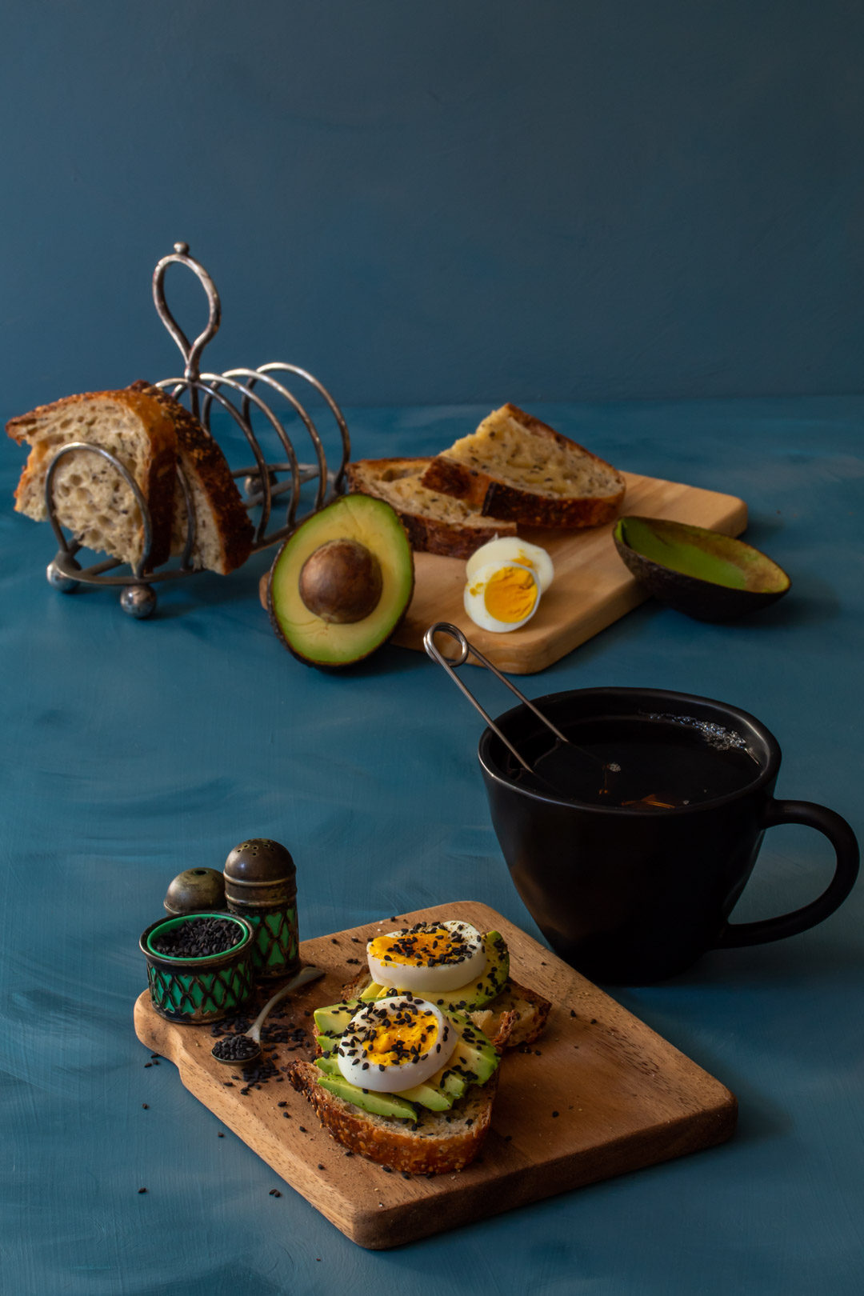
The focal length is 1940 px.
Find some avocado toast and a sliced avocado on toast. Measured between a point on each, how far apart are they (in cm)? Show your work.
Avocado toast: at (404, 1112), depth ≈ 66.4 cm
Sliced avocado on toast: at (426, 1094), depth ≈ 66.9 cm
Gap in the image plane ≈ 0.9 cm
Depth gap = 66.9 − 66.4 = 0.5 cm
Straight-line distance = √(gap in the image plane² + depth gap²) = √(0.9² + 0.5²) = 1.0 cm
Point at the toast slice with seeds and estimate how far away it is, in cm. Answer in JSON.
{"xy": [399, 1137], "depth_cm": 65.9}
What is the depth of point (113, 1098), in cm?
72.6
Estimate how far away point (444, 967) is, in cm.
71.4
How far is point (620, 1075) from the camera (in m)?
0.71
